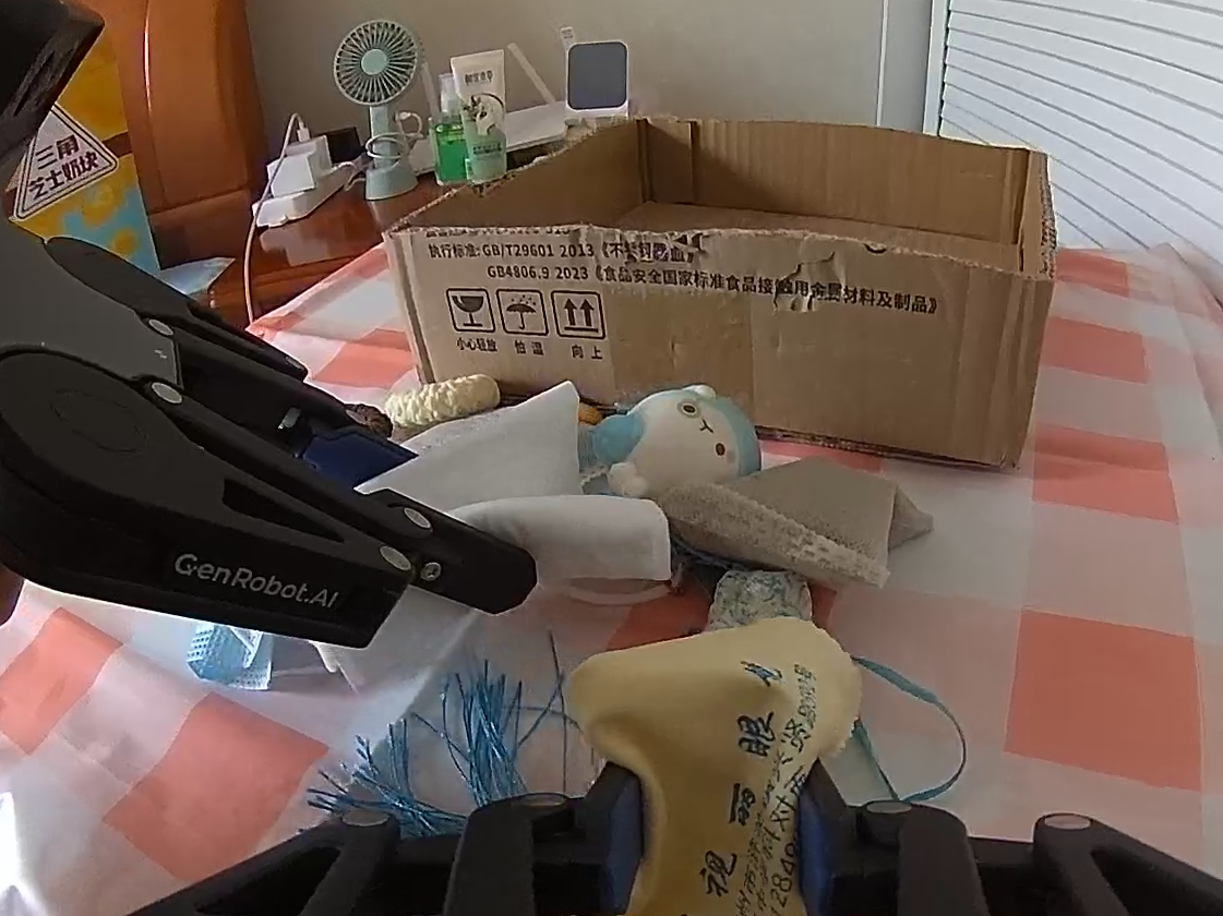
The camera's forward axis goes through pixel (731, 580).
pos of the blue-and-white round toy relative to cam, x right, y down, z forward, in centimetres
-1.0, -4.2, 23.2
